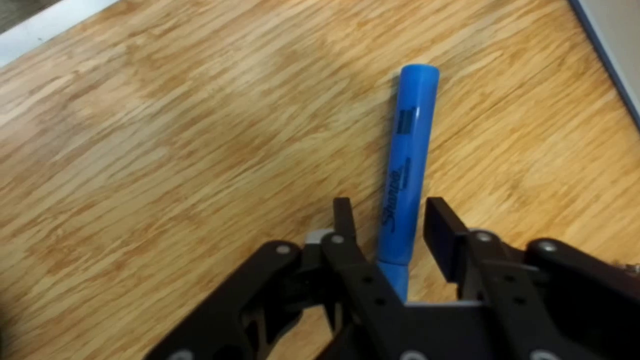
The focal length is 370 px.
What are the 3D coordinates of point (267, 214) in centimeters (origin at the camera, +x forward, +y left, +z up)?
(17.1, 2.6, -1.5)

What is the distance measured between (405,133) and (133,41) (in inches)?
5.01

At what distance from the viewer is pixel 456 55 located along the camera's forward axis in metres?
0.187

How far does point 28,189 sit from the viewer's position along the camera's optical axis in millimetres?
154

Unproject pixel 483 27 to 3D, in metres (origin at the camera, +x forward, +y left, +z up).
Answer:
(0.189, -0.083, 0.080)

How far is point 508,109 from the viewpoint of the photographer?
0.191 metres

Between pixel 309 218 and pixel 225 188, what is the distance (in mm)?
41

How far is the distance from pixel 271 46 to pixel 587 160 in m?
0.175

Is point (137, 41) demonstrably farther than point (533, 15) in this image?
No

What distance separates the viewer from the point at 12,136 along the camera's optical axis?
0.504 feet

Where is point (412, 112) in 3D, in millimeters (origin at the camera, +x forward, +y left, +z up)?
(166, -41, 32)

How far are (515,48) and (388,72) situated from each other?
71mm

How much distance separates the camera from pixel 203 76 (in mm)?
166

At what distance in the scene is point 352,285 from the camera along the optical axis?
0.094m

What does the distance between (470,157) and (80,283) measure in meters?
0.190

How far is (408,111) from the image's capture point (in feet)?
0.546

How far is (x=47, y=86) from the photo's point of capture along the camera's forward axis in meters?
0.156

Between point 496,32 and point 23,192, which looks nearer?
point 23,192

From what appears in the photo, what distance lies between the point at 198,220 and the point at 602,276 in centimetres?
14.9

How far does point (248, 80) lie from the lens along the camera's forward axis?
0.557ft
